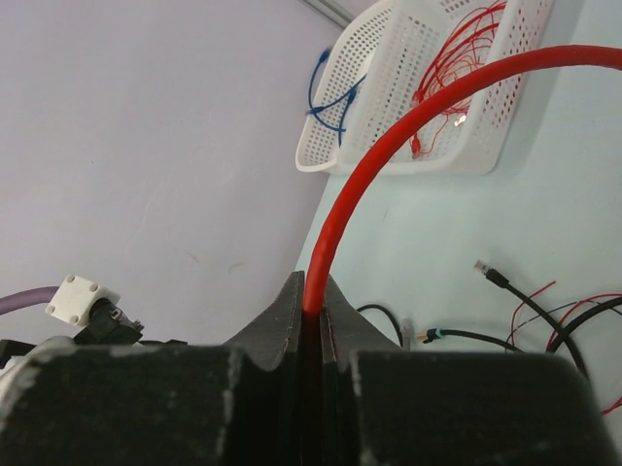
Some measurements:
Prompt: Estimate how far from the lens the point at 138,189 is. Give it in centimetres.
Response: The camera sees the point at 138,189 at a depth of 73.1 centimetres.

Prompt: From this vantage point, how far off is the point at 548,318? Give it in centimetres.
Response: In camera coordinates, the point at 548,318 has a depth of 36.4 centimetres.

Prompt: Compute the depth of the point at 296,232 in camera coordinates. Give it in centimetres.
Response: The distance between the lens and the point at 296,232 is 89.8 centimetres.

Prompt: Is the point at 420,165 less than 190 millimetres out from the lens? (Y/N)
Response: N

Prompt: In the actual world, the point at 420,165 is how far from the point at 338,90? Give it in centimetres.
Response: Measured in 3D, the distance from the point at 420,165 to the point at 338,90 is 49.2 centimetres.

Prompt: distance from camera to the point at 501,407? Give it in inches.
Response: The point at 501,407 sits 1.2 inches from the camera.

